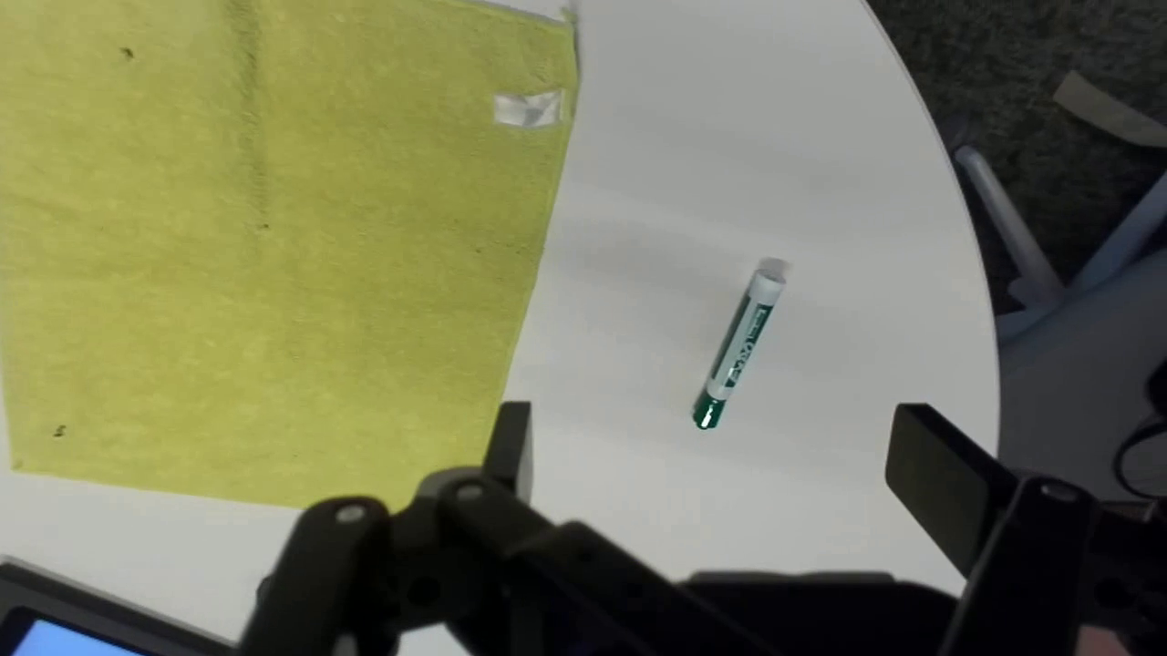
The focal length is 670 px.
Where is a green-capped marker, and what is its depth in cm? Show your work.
Position in the image: (740, 345)
Opposite edges: (700, 429), (778, 258)
Apparent size = sqrt((778 - 700)**2 + (429 - 258)**2) = 188 px
True size ~ 13.4 cm
Distance = focal length * true size / apparent size = 670 * 13.4 / 188 = 47.8 cm
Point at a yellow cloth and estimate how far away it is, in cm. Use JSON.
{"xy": [273, 272], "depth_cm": 40.8}
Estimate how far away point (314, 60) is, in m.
0.352
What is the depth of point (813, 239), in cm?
41.5
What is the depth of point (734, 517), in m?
0.526
